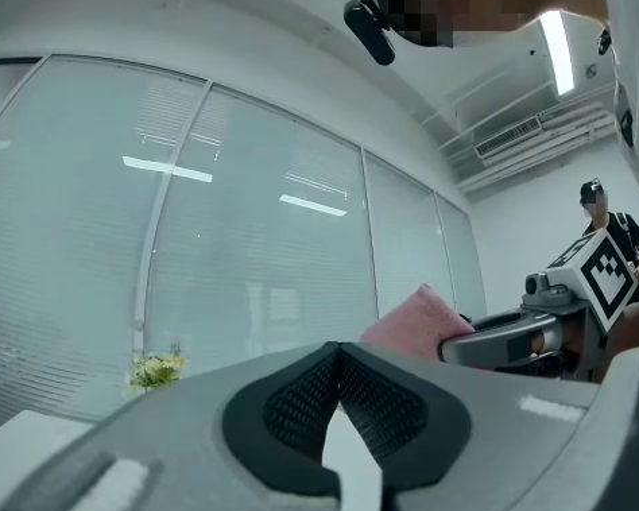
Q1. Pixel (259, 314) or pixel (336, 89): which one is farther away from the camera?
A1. Pixel (336, 89)

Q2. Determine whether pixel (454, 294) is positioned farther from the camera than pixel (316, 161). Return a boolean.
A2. True

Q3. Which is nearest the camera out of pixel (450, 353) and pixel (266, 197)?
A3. Pixel (450, 353)

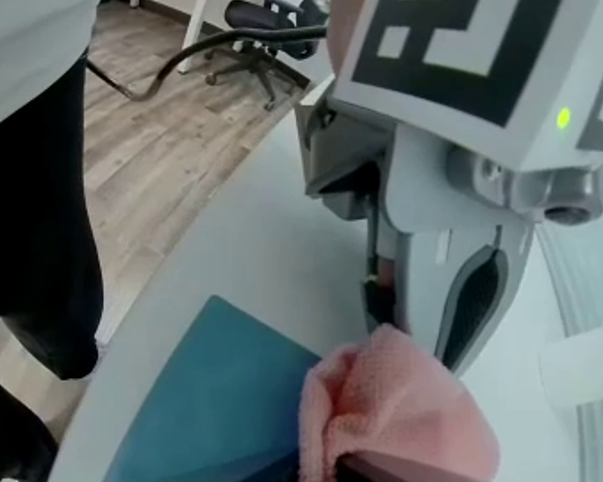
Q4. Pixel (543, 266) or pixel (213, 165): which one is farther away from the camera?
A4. Pixel (213, 165)

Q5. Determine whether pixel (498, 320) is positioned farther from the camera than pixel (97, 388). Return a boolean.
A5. True

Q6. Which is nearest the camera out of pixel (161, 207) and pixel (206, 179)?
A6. Pixel (161, 207)

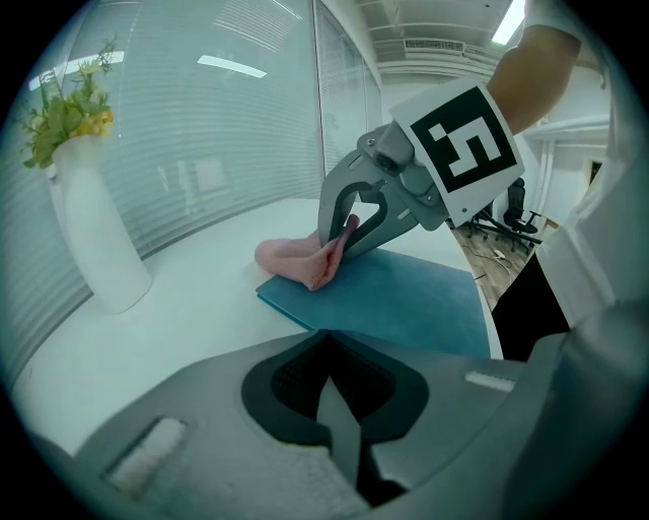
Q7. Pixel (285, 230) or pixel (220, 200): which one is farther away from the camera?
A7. Pixel (220, 200)

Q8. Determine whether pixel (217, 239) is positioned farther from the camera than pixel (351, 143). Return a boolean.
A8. False

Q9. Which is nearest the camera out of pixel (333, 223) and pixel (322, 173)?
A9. Pixel (333, 223)

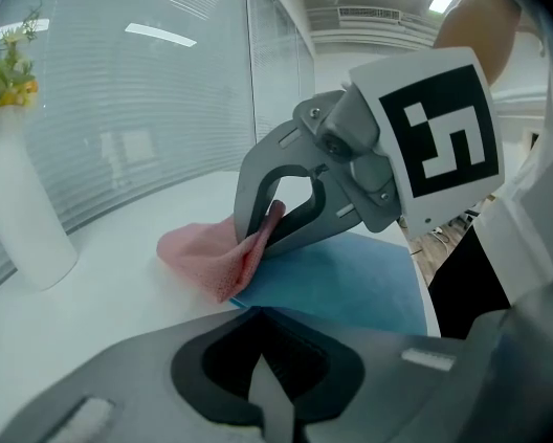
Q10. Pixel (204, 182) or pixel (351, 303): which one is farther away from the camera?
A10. Pixel (204, 182)

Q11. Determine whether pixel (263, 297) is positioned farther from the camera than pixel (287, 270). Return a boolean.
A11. False

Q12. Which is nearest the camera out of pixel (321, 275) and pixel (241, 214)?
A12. Pixel (241, 214)

